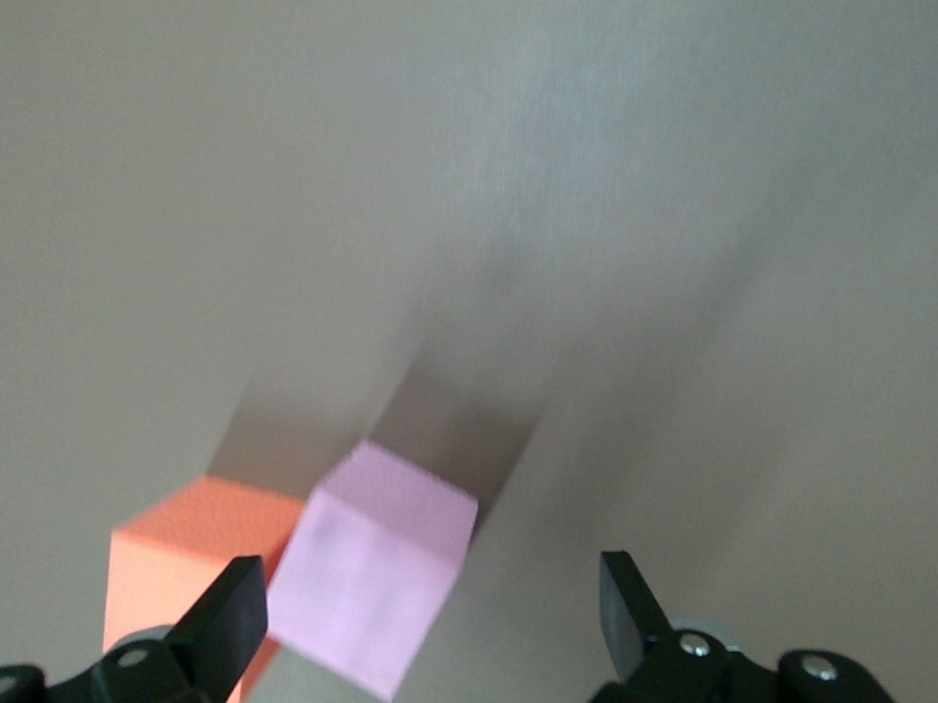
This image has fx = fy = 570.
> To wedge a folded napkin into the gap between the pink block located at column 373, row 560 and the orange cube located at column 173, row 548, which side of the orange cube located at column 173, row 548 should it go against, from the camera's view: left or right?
right
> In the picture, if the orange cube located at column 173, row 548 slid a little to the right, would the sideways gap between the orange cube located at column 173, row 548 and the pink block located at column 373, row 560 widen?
no
